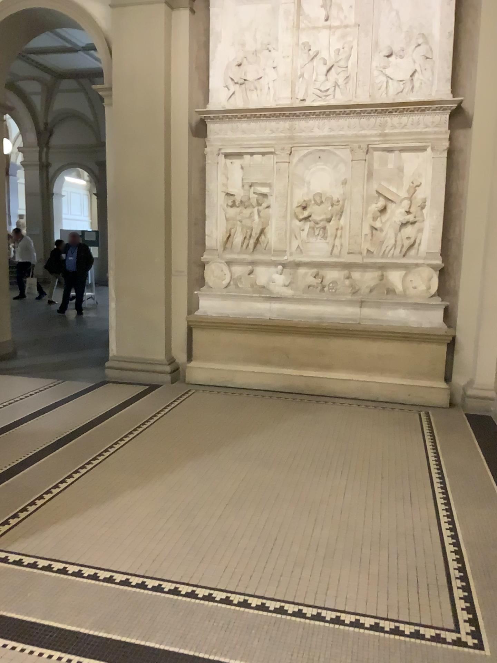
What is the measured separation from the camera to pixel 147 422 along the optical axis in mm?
4668

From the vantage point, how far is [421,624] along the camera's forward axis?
228cm

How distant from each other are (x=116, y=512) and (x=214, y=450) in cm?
111

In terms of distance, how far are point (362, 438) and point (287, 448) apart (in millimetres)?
665

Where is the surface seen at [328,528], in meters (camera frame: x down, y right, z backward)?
(1.09, 0.43, -3.04)

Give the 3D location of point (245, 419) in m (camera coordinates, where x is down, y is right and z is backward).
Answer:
(0.79, -0.03, -4.84)

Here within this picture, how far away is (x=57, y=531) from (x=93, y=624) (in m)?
0.80

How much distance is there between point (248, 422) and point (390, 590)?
2399 mm

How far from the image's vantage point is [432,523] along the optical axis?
10.2 feet

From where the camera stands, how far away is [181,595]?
244 centimetres

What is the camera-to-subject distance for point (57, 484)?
3.47 meters

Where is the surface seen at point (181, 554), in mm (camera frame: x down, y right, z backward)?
(1116, -340, -2754)

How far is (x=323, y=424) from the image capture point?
15.6ft

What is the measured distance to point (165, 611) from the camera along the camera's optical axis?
2332mm

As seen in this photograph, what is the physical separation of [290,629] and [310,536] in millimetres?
733

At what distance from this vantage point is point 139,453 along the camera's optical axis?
4012 mm

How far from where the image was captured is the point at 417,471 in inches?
150
